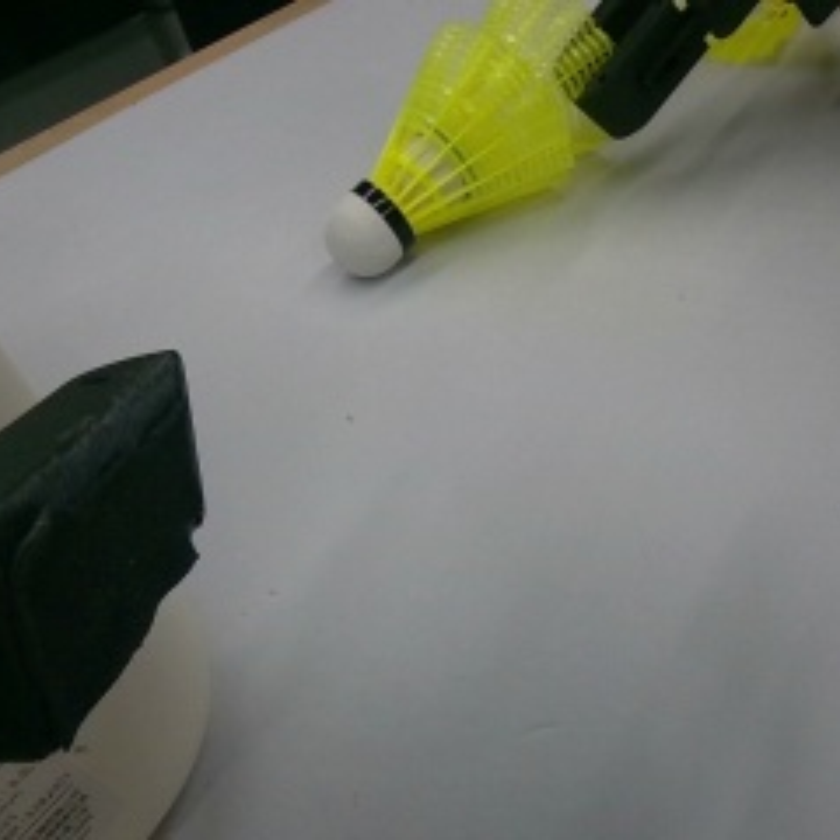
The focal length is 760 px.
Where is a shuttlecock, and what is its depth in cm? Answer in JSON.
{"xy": [488, 141], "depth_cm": 24.3}
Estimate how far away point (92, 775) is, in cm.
11.3
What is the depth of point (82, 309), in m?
0.274
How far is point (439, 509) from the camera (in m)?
0.180
